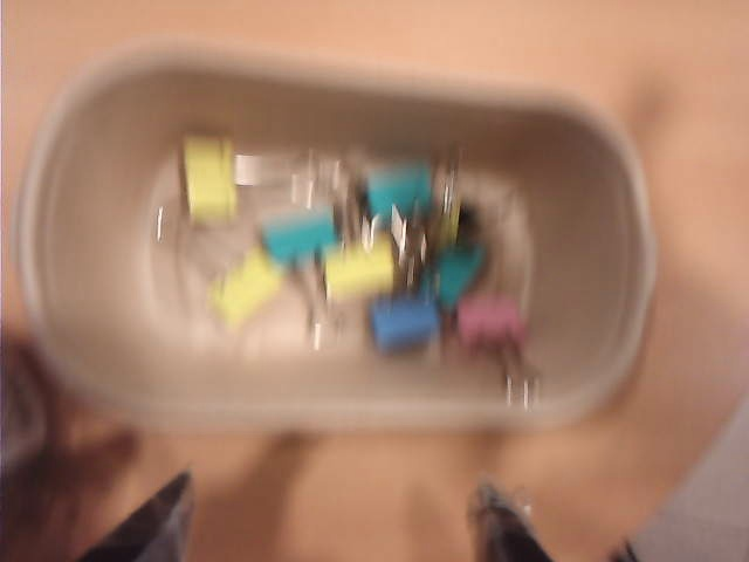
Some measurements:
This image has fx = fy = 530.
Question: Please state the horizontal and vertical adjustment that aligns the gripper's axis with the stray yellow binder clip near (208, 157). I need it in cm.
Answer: The alignment correction needed for the stray yellow binder clip near (208, 157) in the gripper's own frame is 5.2 cm left and 2.8 cm up.

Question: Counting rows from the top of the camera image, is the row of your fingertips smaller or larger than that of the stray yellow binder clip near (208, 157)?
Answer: The row number is larger for the fingertips.

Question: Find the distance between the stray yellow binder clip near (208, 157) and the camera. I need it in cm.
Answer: The z-distance from the camera to the stray yellow binder clip near (208, 157) is 18.4 cm.

